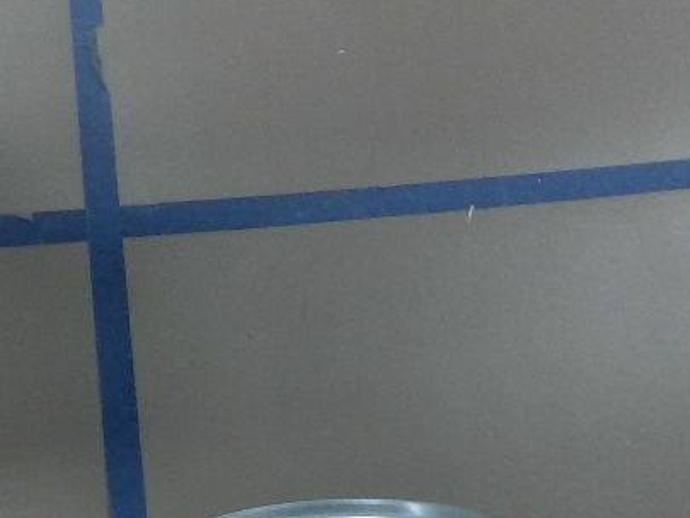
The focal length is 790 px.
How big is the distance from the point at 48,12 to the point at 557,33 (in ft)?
0.531

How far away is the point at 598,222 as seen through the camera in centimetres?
25.4

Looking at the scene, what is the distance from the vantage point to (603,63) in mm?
270

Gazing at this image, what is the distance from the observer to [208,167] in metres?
0.236

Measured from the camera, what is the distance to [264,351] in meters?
0.223

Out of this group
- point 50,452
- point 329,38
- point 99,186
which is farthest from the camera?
point 329,38

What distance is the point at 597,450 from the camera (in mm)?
233

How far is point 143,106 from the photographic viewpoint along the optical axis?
23.8 cm

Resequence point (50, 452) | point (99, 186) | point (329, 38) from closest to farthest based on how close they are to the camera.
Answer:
point (50, 452), point (99, 186), point (329, 38)

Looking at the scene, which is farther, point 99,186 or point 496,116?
point 496,116

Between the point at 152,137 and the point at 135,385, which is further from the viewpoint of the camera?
the point at 152,137

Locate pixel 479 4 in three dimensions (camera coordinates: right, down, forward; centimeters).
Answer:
(4.3, -8.2, 26.8)

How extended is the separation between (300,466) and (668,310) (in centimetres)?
12.2

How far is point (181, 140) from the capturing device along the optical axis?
0.237 m

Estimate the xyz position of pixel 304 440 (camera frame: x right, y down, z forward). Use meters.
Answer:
(-0.011, 0.051, 0.218)

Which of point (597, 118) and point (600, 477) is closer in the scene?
point (600, 477)

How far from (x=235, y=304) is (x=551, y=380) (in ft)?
0.312

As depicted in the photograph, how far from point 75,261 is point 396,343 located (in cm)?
9.5

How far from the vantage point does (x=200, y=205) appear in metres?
0.232

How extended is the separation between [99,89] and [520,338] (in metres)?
0.146

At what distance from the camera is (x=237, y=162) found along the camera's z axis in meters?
0.238

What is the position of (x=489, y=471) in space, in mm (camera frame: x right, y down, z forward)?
(41, 60, 226)

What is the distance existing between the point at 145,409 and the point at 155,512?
0.028 m
